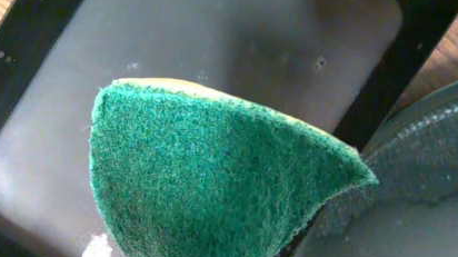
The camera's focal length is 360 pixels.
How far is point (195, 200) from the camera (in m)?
0.074
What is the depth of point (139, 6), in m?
0.214
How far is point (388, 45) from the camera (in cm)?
21.7
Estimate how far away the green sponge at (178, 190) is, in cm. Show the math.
Physical size ≈ 4.5 cm
Edges: (118, 245), (269, 108)
Size in pixels = √((269 − 118)² + (245 − 108)²) = 204 px
Depth = focal length × physical size ÷ size in pixels = 360 × 4.5 ÷ 204 = 7.9 cm
